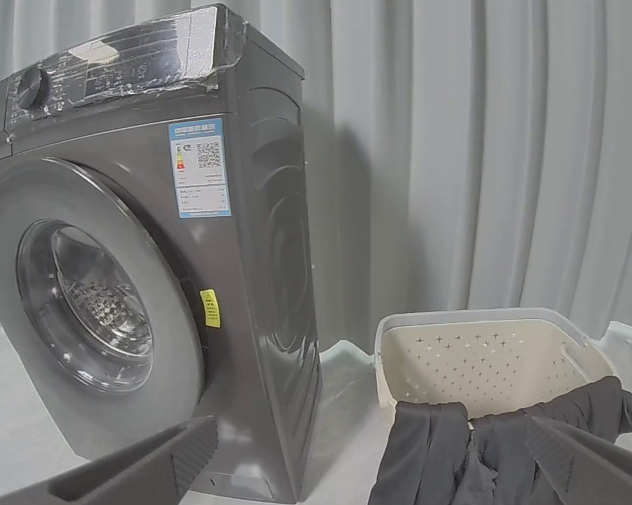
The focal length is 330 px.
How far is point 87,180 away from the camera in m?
0.36

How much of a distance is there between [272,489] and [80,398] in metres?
0.42

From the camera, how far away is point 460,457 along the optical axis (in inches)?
14.81

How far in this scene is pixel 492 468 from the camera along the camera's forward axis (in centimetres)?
37.7

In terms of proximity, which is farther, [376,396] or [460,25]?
[376,396]

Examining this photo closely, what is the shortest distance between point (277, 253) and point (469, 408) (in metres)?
0.57

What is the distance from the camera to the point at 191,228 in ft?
1.32

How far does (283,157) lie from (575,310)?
1.09 meters

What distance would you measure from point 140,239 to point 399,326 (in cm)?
47.0

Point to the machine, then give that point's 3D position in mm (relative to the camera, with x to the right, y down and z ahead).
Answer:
[133,263], at (-230, 13, 400)

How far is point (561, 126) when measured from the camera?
766 mm

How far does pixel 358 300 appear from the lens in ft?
3.32

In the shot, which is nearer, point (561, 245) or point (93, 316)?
point (93, 316)

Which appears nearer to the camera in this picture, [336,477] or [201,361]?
[201,361]

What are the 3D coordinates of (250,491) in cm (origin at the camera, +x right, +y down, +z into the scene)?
(-14.4, 47.6, 58.5)

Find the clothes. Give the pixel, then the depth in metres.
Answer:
(481, 462), 0.372 metres

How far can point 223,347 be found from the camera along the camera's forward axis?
0.46 meters

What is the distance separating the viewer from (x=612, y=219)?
80.3 cm

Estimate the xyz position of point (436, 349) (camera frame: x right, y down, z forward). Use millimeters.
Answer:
(241, 199, 635)

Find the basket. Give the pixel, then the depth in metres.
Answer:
(481,357), 0.630 metres
